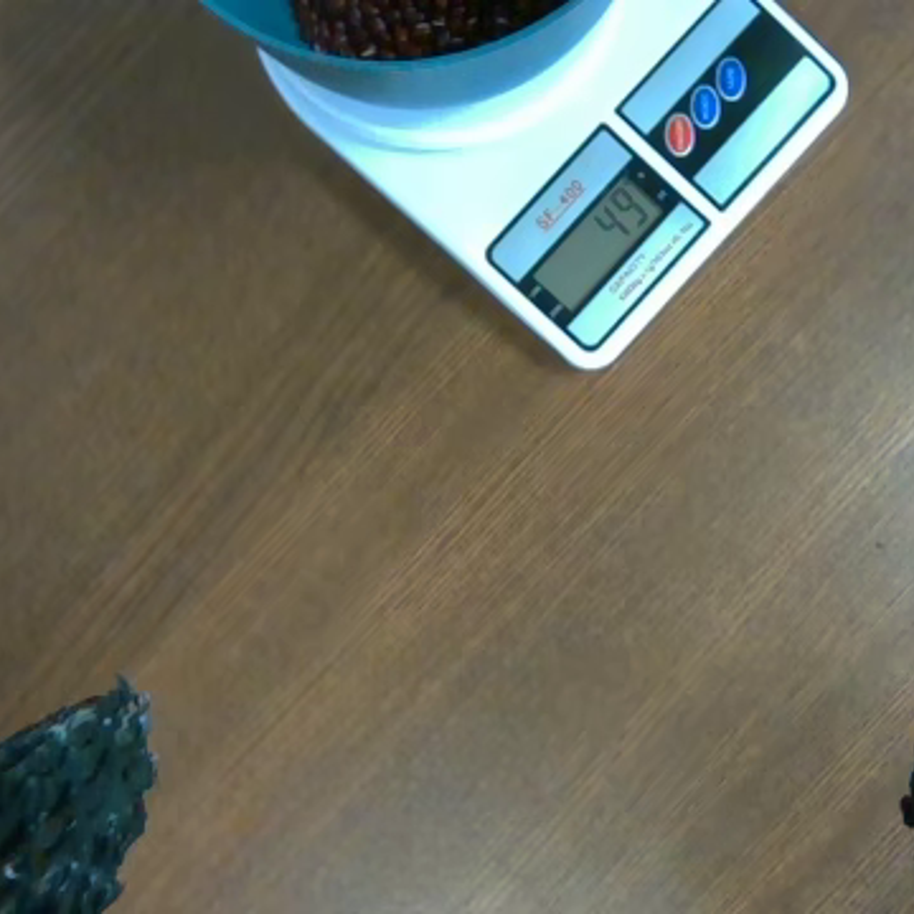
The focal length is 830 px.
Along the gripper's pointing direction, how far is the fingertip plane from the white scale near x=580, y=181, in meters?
0.252 meters from the fingertips.
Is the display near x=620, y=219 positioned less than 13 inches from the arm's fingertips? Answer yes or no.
yes
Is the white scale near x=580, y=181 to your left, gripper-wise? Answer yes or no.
no
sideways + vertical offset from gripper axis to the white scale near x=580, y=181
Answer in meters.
It's 0.013 meters right and 0.030 meters up.
